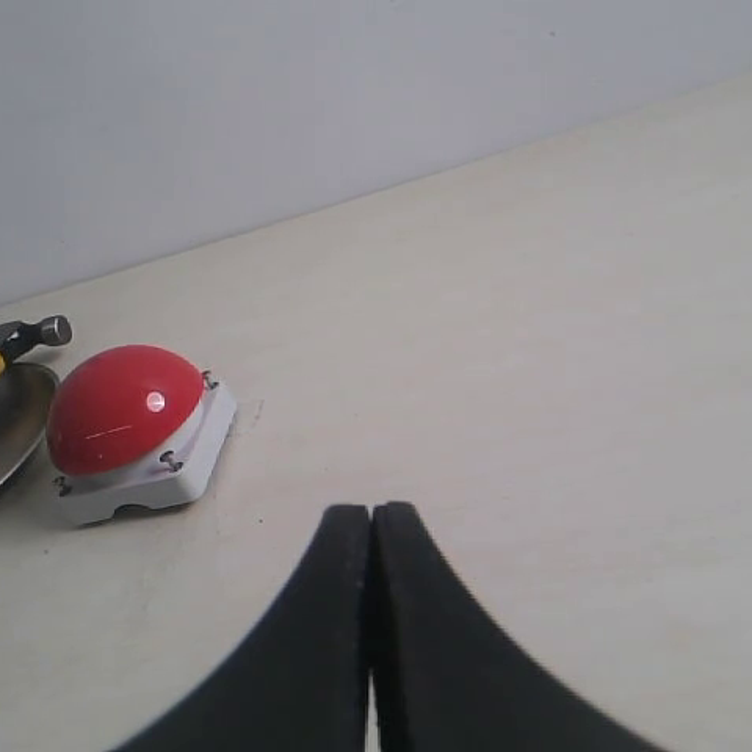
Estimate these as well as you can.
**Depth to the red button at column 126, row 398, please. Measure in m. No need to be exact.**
0.42 m.

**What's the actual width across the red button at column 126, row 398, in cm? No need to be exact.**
9 cm.

